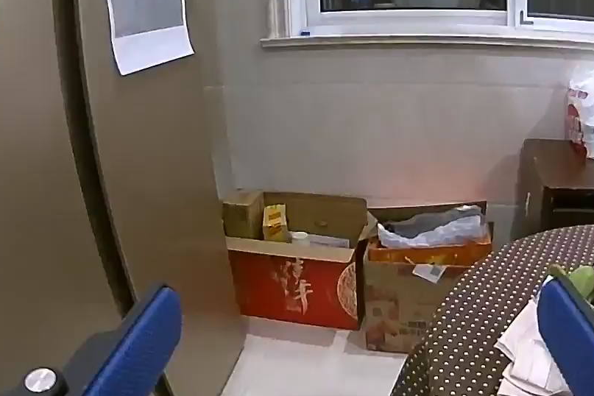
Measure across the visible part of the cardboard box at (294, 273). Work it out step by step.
True size ≈ 45.4 cm
Endpoints: (292, 321), (300, 194)
Size in pixels = √((300 − 292)² + (321 − 194)²) = 127 px
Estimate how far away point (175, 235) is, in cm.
101.0
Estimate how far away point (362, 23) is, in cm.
150.1
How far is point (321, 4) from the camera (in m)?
1.541
